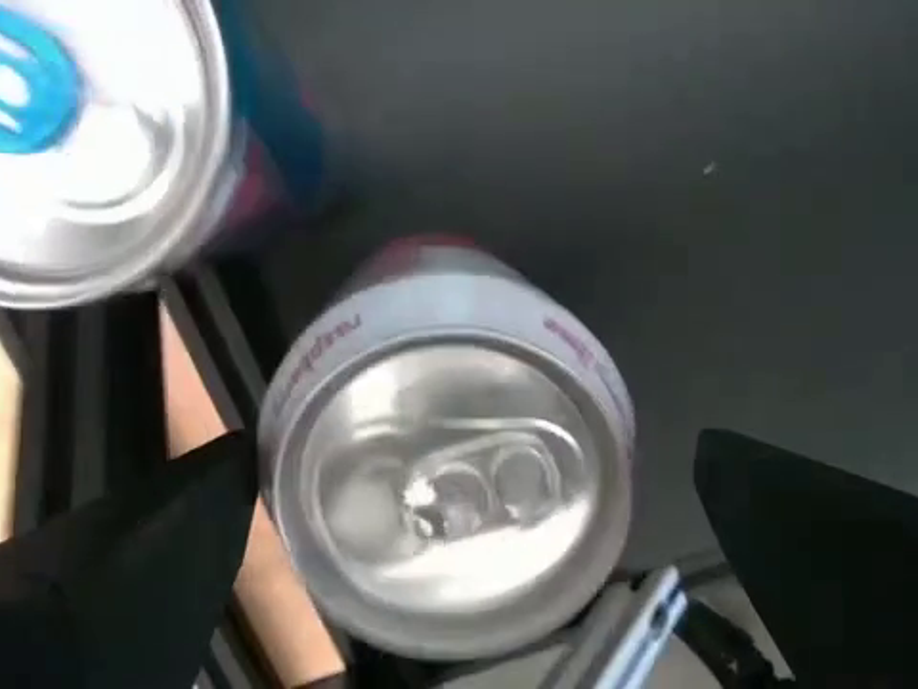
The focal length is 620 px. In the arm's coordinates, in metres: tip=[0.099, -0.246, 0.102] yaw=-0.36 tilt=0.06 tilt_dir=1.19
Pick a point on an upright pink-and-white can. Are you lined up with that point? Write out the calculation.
Upright pink-and-white can: at (442, 487)
Going straight down, the gripper lands at: (475, 459)
Offset right in the picture ≈ -0.006 m
Offset up in the picture ≈ 0.004 m
Picture right, in the arm's axes = (cos(yaw), sin(yaw)) = (cos(-0.36), sin(-0.36)) = (0.936, -0.352)
Picture up, in the arm's axes = (-sin(yaw), cos(yaw)) = (0.352, 0.936)
Move = offset right × picture right + offset up × picture up = -0.006 × (0.936, -0.352) + 0.004 × (0.352, 0.936) = (-0.004, 0.006) m
New position = tip + move = (0.099, -0.246) + (-0.004, 0.006) = (0.095, -0.240) m
Distance to move = √((-0.004)² + 0.006²) = 0.007 m
Lined up (within 0.02 m)? 0.007 < 0.02, so yes
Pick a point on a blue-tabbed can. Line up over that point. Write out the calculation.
Blue-tabbed can: at (12, 133)
Going straight down, the gripper lands at: (475, 459)
Offset right in the picture ≈ -0.056 m
Offset up in the picture ≈ 0.054 m
Picture right, in the arm's axes = (cos(yaw), sin(yaw)) = (cos(-0.36), sin(-0.36)) = (0.936, -0.352)
Picture up, in the arm's axes = (-sin(yaw), cos(yaw)) = (0.352, 0.936)
Move = offset right × picture right + offset up × picture up = -0.056 × (0.936, -0.352) + 0.054 × (0.352, 0.936) = (-0.033, 0.070) m
New position = tip + move = (0.099, -0.246) + (-0.033, 0.070) = (0.066, -0.176) m
Distance to move = √((-0.033)² + 0.070²) = 0.077 m
Lined up already (within 0.02 m)? 0.077 ≥ 0.02, so no
